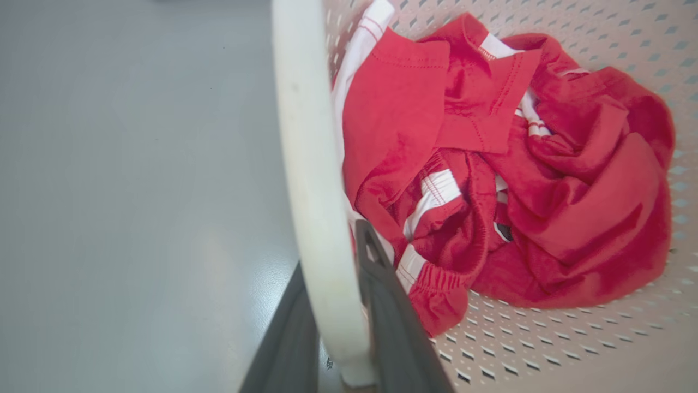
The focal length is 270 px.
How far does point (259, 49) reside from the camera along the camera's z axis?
12.07 inches

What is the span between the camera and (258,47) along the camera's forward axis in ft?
1.006

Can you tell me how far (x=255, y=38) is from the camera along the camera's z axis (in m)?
0.307

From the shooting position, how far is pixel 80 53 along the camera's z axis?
0.289m

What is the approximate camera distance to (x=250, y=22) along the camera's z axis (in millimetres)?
311

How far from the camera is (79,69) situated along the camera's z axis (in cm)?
28.5

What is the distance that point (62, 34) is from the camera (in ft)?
0.945
